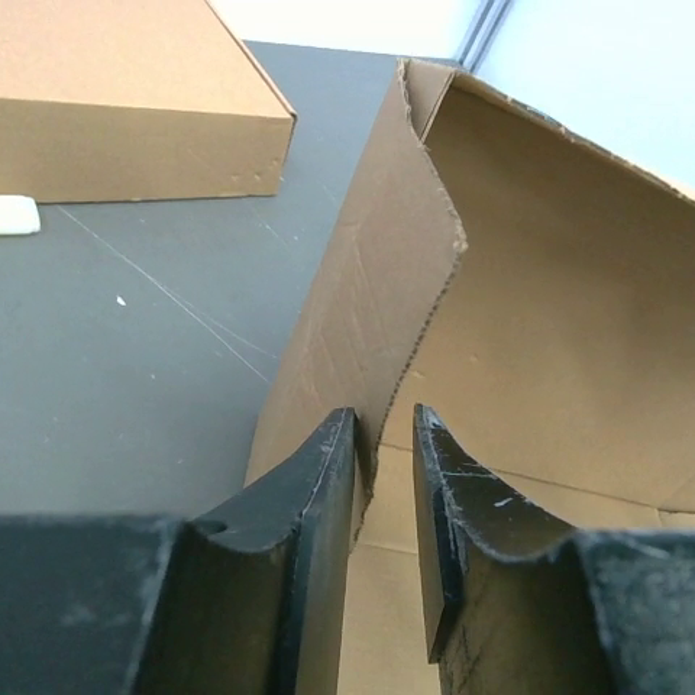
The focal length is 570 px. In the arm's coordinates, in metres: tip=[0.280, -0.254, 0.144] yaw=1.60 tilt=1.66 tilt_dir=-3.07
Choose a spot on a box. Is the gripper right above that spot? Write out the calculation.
Box: pixel (47, 100)
Going straight down, the gripper lands at: (266, 601)
Error right in the image ≈ -0.166 m
Error up in the image ≈ 0.200 m
Image right, in the arm's axes = (cos(yaw), sin(yaw)) = (cos(1.60), sin(1.60)) = (-0.029, 1.000)
Image up, in the arm's axes = (-sin(yaw), cos(yaw)) = (-1.000, -0.029)
Move = error right × image right + error up × image up = -0.166 × (-0.029, 1.000) + 0.200 × (-1.000, -0.029) = (-0.195, -0.172) m
New position = tip + move = (0.280, -0.254) + (-0.195, -0.172) = (0.085, -0.426) m
Length of the move = √((-0.195)² + (-0.172)²) = 0.260 m
Lined up (within 0.02 m)? 0.260 ≥ 0.02, so no
